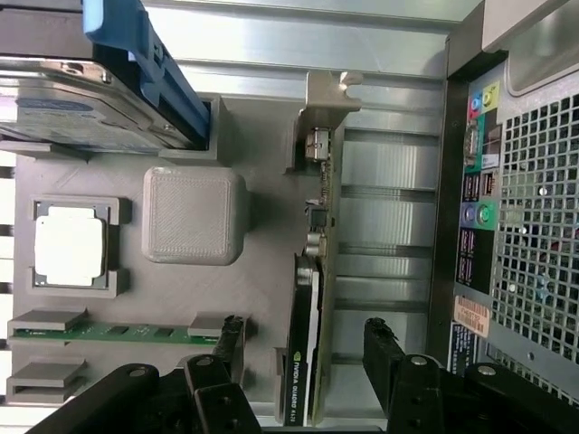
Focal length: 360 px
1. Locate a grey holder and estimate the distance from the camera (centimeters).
(212, 325), 23 cm
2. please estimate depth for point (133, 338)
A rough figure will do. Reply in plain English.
The depth is 22 cm.
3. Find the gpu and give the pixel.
(306, 362)
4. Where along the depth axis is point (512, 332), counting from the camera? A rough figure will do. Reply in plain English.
I'd estimate 18 cm.
